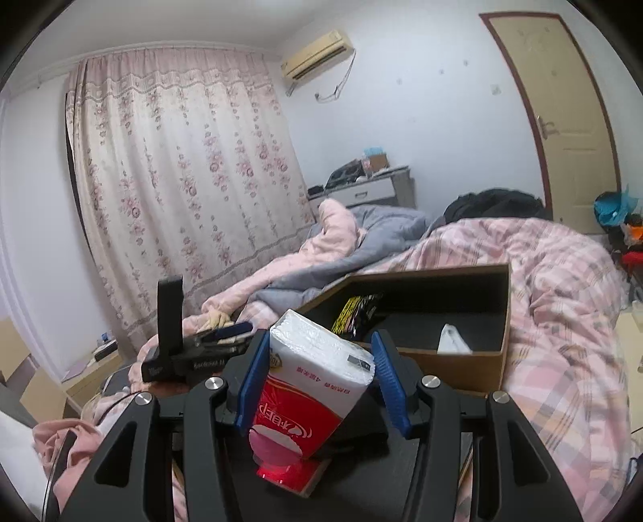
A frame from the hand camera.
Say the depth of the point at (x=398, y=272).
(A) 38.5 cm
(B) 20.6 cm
A
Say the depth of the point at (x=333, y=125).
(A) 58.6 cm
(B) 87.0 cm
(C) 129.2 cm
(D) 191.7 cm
D
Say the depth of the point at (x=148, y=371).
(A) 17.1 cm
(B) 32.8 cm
A
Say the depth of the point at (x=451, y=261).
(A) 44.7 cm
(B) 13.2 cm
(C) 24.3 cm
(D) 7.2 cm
A
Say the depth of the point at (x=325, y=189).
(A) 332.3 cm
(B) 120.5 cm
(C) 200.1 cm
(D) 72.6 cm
C
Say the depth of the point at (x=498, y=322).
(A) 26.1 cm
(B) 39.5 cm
A
